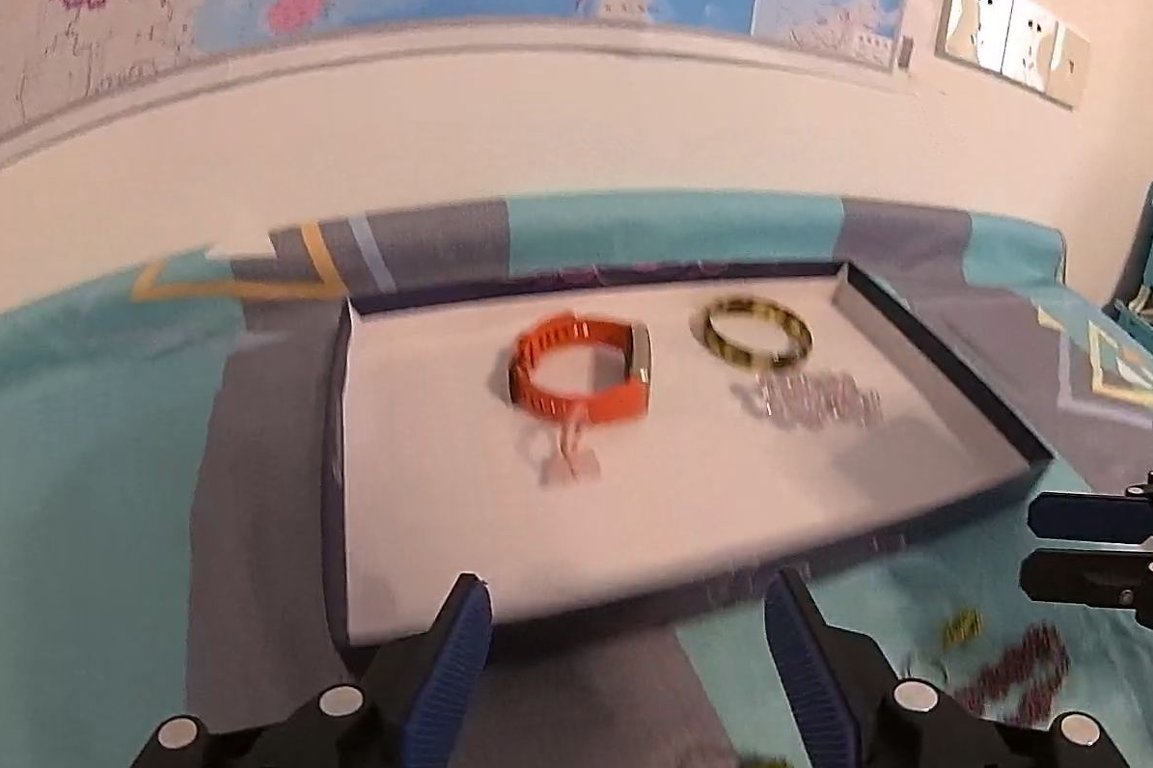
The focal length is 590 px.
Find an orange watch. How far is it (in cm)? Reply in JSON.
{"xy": [622, 400], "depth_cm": 24.4}
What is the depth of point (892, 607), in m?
0.197
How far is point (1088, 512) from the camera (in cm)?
17.7
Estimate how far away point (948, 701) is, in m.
0.071
